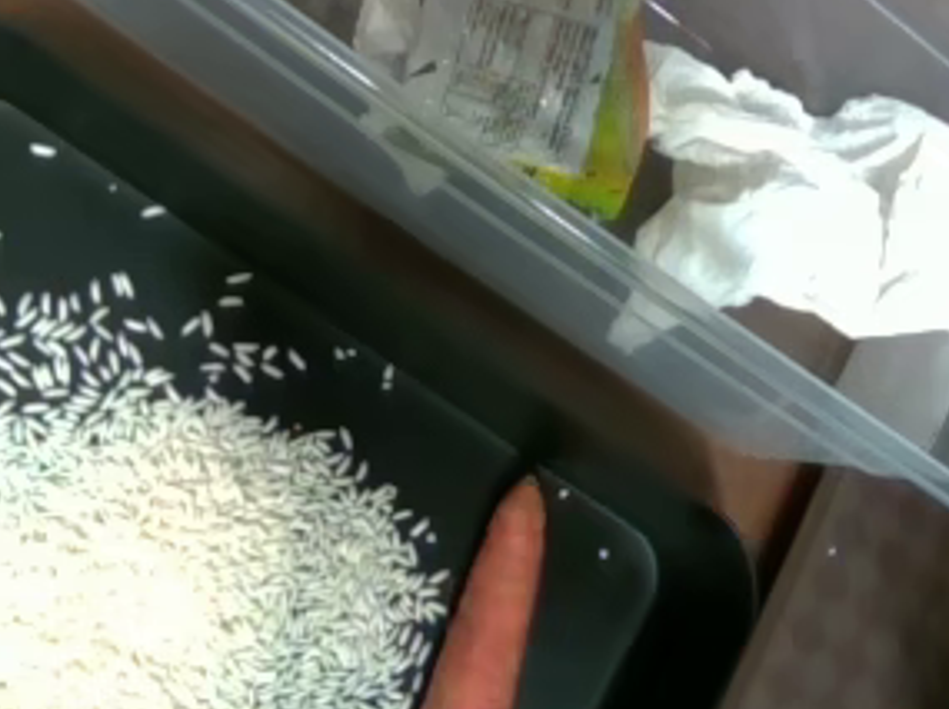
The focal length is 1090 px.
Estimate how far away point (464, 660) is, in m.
0.29
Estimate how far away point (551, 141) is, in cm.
27.8
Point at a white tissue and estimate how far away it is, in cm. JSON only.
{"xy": [817, 218], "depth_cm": 30.4}
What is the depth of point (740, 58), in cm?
35.3
